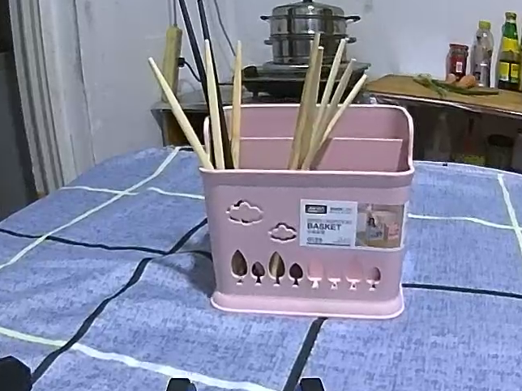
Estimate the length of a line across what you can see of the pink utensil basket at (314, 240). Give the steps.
Actual size ≈ 13.7 cm
Opposite edges: (206, 210), (406, 212)
Size in pixels = sqrt((406 - 206)^2 + (212 - 210)^2) = 200 px
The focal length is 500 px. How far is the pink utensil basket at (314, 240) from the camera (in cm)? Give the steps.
Distance from the camera = focal length * actual size / size in pixels = 500 * 13.7 / 200 = 34.2 cm
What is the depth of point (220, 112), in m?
0.353
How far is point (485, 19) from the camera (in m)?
1.321
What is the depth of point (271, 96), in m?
1.360
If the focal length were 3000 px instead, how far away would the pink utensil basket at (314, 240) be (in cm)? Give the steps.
Distance from the camera = focal length * actual size / size in pixels = 3000 * 13.7 / 200 = 205.5 cm
